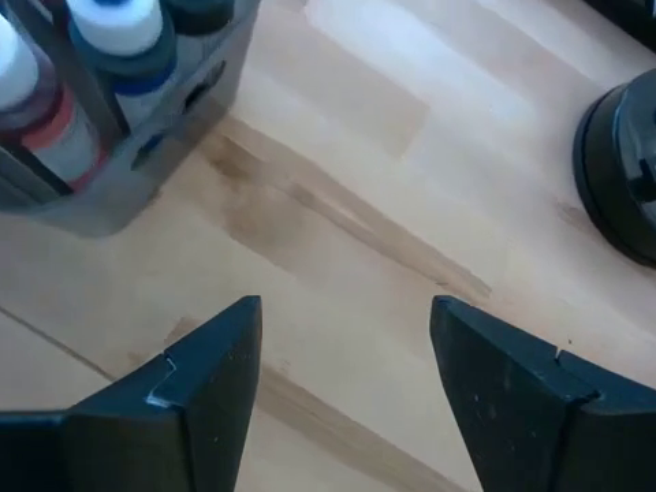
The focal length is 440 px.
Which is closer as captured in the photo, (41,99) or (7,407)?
(41,99)

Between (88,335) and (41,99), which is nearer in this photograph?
(41,99)

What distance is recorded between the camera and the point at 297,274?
23.3 centimetres

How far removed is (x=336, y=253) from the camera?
24.0cm

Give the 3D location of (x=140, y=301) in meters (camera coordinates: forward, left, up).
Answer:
(0.215, 0.092, -0.027)

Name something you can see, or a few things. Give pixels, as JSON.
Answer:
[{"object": "tray", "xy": [126, 186]}]

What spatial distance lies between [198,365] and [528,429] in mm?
52

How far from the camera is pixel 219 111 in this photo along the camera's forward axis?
8.85 inches

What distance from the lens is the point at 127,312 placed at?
0.213 meters

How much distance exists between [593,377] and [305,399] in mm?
174

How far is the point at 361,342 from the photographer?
9.19 inches

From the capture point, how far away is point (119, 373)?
0.207 meters

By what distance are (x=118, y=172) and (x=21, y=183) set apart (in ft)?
0.304

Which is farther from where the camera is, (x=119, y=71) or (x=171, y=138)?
(x=171, y=138)

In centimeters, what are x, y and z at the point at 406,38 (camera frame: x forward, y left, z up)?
(27.5, -4.8, 12.8)

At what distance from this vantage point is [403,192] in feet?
0.836

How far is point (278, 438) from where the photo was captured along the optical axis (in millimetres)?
217

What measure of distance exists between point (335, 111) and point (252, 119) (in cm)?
4.8
